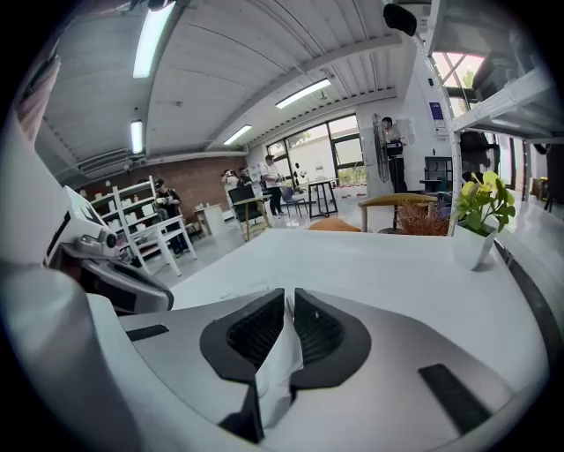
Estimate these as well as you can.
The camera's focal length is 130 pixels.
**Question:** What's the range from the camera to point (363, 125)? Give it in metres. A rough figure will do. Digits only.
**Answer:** 2.76

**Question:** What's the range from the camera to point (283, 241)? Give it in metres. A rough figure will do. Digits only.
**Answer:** 0.40

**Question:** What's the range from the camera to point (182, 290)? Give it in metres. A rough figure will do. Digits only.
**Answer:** 0.24

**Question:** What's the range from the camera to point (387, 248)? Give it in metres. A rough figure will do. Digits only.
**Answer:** 0.24

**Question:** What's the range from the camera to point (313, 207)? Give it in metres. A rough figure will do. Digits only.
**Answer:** 3.67

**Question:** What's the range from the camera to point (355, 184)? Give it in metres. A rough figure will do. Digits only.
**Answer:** 3.53

